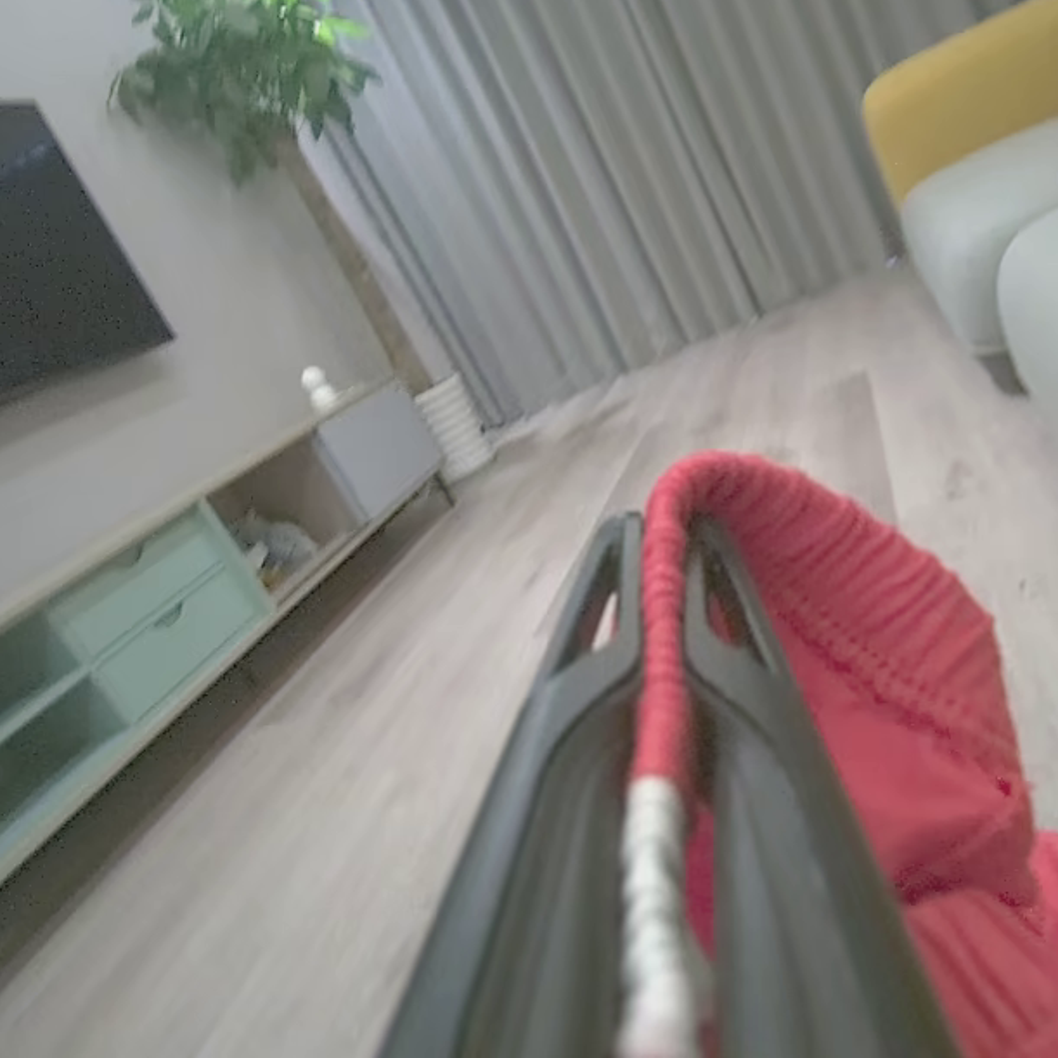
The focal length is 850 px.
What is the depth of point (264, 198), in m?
3.114
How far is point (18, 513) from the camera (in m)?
1.926
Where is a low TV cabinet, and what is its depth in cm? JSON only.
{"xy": [70, 677], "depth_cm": 159.5}
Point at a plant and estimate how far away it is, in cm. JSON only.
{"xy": [243, 37], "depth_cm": 260.5}
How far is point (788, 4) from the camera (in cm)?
318.6
